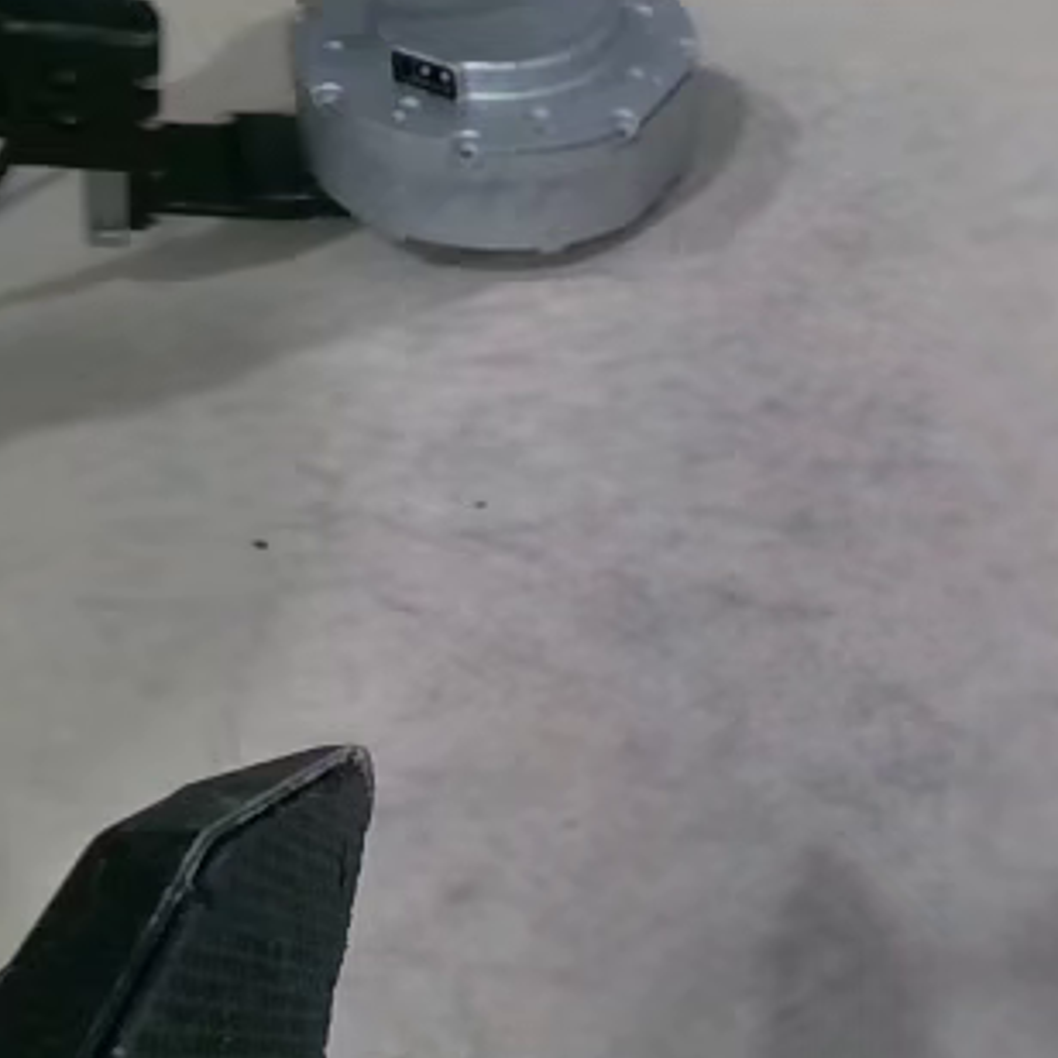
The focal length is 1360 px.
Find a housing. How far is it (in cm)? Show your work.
Pixel: (492, 94)
Opposite edges: (297, 92), (681, 92)
Apparent size = 681 - 297 = 384 px
Actual size ≈ 8.4 cm
Distance from the camera = focal length · actual size / apparent size = 1360 · 8.4 / 384 = 29.8 cm
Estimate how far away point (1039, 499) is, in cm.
25.4
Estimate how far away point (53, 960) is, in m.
0.067
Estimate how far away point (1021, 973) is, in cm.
19.3
